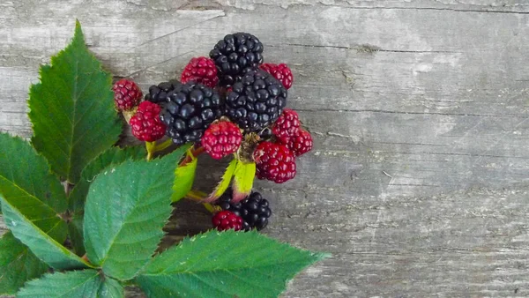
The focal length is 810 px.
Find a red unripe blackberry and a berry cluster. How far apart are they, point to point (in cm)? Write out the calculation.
Red unripe blackberry: pixel (274, 162), depth ≈ 26.9 cm
Berry cluster: pixel (226, 117), depth ≈ 26.1 cm
Offset in the image plane ≈ 2.1 cm
Depth offset = 26.9 − 26.1 = 0.8 cm
Distance = √(offset in the image plane² + depth offset²) = √(2.1² + 0.8²) = 2.2 cm
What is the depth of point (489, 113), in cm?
31.0
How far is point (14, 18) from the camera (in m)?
0.302
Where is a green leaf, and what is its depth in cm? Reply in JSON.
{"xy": [72, 110], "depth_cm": 28.3}
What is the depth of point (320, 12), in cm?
30.6
